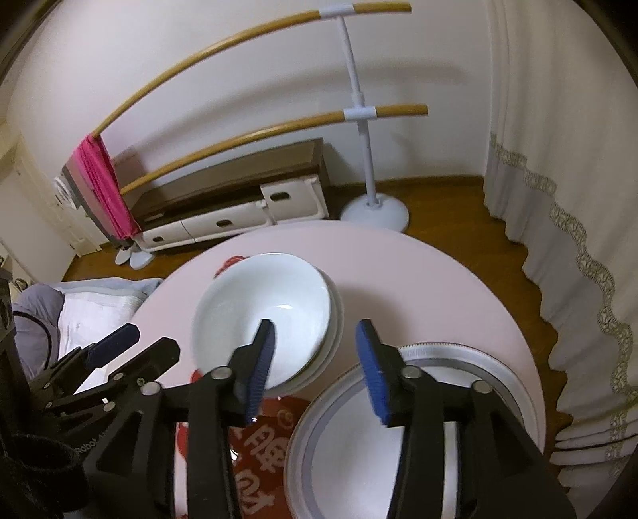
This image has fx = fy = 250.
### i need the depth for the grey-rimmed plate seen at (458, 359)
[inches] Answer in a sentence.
The grey-rimmed plate seen at (458, 359) is at a depth of 6.2 inches.

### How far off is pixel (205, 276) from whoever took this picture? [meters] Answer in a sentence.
From the lens, pixel (205, 276) is about 0.354 meters away.

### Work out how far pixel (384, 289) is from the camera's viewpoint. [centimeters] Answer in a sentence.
The distance from the camera to pixel (384, 289) is 25.7 centimeters.

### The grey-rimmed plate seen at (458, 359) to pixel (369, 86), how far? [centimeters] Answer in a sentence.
The segment joining the grey-rimmed plate seen at (458, 359) and pixel (369, 86) has a length of 131.0 centimeters.

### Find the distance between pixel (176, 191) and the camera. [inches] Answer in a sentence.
The camera is separated from pixel (176, 191) by 51.7 inches.

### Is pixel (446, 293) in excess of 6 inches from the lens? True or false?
True.

